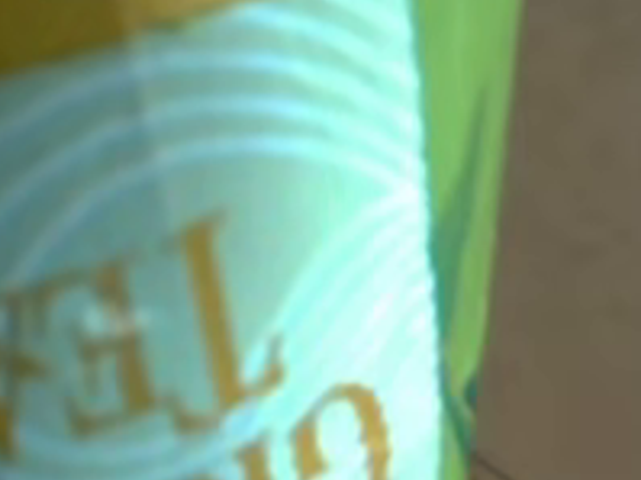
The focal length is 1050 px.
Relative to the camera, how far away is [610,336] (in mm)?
355

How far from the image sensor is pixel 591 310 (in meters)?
0.341

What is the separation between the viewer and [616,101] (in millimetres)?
248

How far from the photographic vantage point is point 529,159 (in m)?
0.272

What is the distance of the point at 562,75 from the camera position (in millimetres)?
243

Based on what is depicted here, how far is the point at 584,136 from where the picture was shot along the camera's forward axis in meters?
0.262
